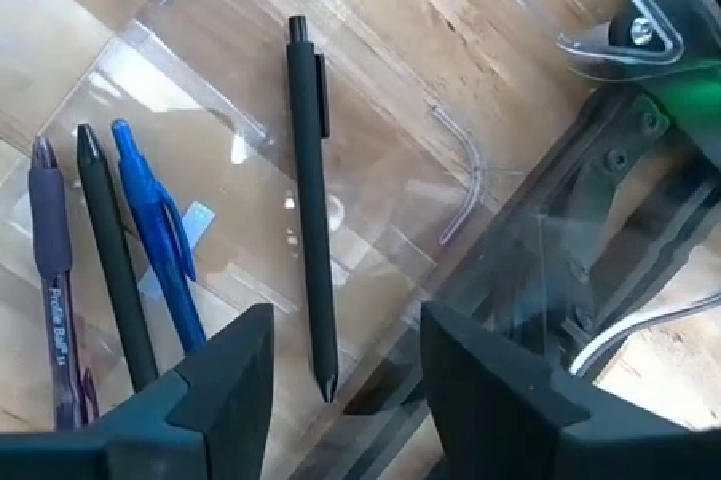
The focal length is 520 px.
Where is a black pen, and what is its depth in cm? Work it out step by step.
Pixel: (311, 201)
Edges: (302, 16), (329, 402)
Span in the image = √((329 − 302)² + (402 − 16)²) = 387 px
True span ≈ 15.0 cm
Depth = focal length × true span ÷ span in the image = 520 × 15.0 ÷ 387 = 20.2 cm
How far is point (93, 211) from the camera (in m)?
0.177
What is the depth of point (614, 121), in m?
0.204
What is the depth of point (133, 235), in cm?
19.0
